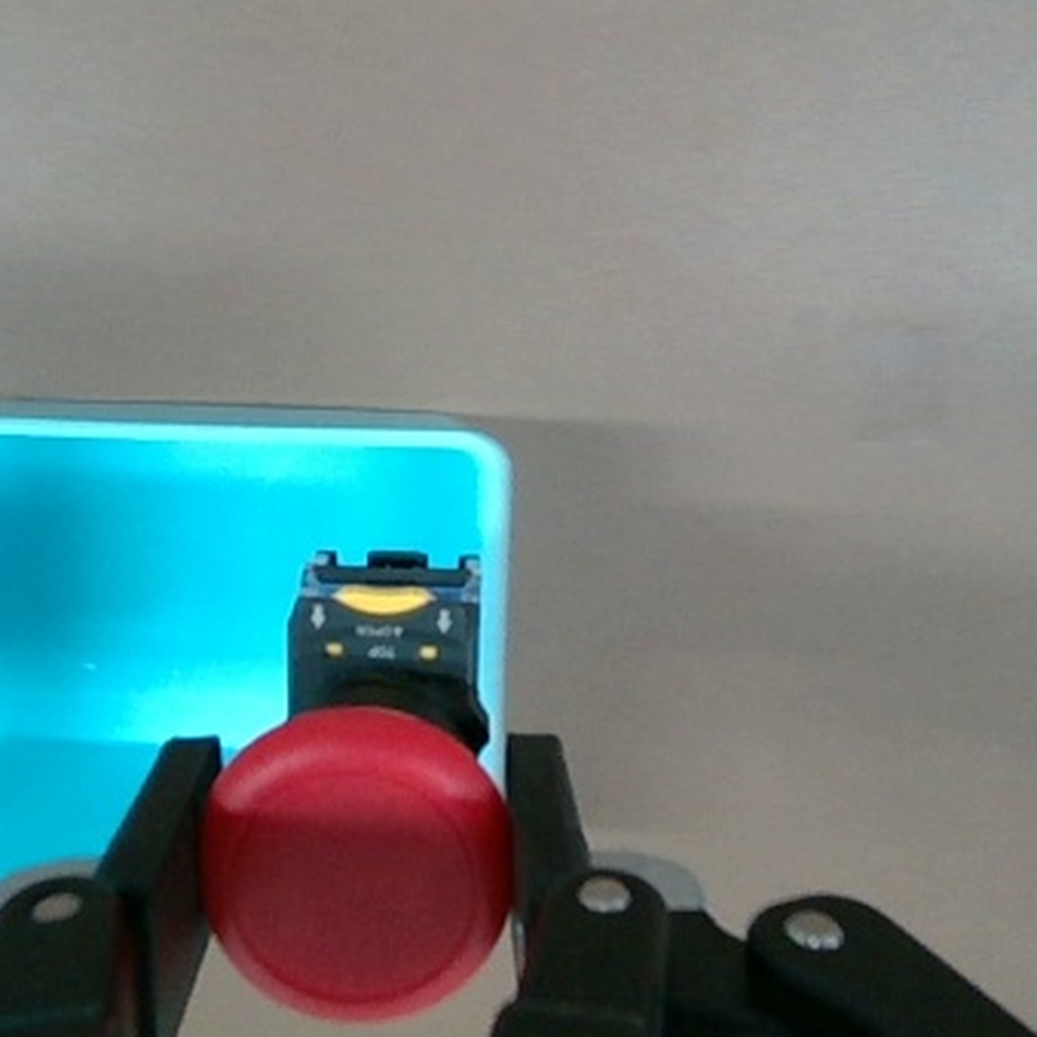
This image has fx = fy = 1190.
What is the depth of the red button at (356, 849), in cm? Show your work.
Real size ~ 3.7 cm
Endpoints: (356, 708), (356, 1020)
Apparent size = 1020 - 708 = 312 px
Depth = focal length * real size / apparent size = 1190 * 3.7 / 312 = 14.1 cm
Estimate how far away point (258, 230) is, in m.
0.303
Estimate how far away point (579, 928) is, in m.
0.111
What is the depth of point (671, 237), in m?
0.301
